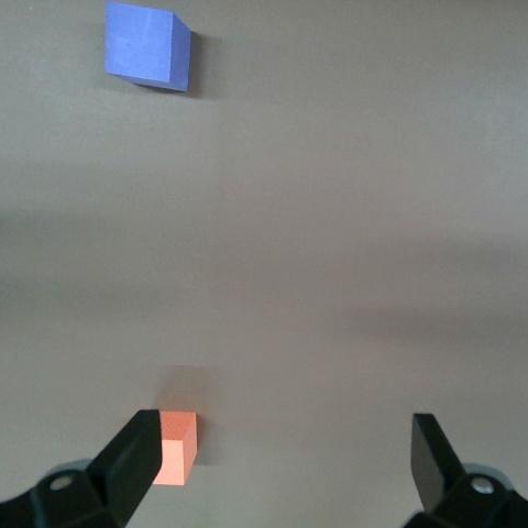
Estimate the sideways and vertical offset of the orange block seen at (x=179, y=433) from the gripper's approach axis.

left: 15 cm and down: 18 cm

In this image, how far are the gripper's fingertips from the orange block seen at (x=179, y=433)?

about 41 cm

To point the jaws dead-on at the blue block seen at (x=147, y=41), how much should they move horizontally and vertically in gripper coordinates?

left: 14 cm and up: 24 cm

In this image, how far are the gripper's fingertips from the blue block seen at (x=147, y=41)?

about 38 cm

